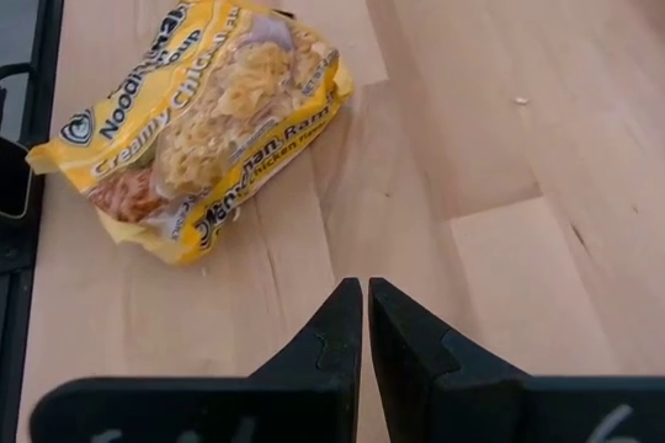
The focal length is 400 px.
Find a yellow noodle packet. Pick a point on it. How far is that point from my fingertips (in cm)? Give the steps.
Where the fingertips would meet: pixel (368, 293), depth ≈ 10.9 cm
Yellow noodle packet: pixel (235, 90), depth ≈ 16.3 cm
Ahead = object depth - fingertip depth = 16.3 - 10.9 = 5.4 cm
Right of the fingertips ≈ -4.9 cm
Down from the fingertips ≈ -7.4 cm
Straight-line distance = √(ahead² + right² + down²) = √(5.4² + (-4.9)² + (-7.4)²) = 10.4 cm
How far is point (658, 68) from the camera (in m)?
0.173
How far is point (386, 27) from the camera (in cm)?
21.1
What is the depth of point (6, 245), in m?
0.204
